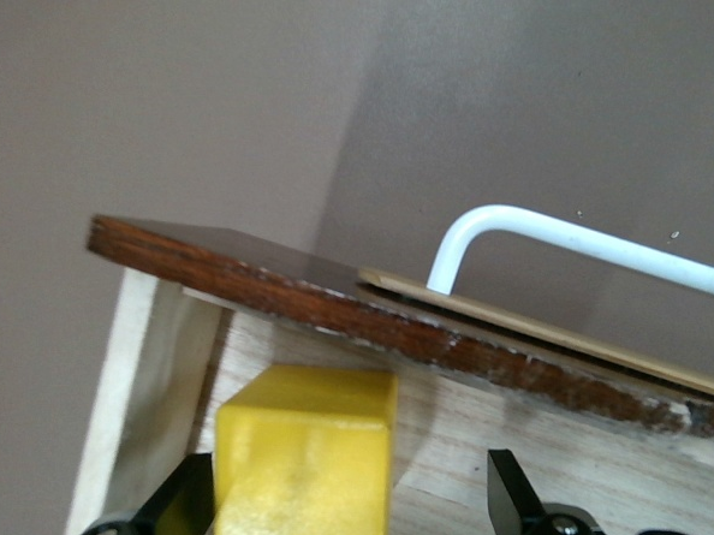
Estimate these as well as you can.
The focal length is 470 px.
Which vertical line of a 3x3 composition grid lies farther from the white U-shaped bar handle at (572, 247): right or left?
left
If the image is covered over from the bottom upward, is the block at (304, 468) hidden before the white U-shaped bar handle at (572, 247)?
yes
A curtain drawn across the picture starting from the right side would cover which first, the block at (304, 468) or the white U-shaped bar handle at (572, 247)?
the white U-shaped bar handle
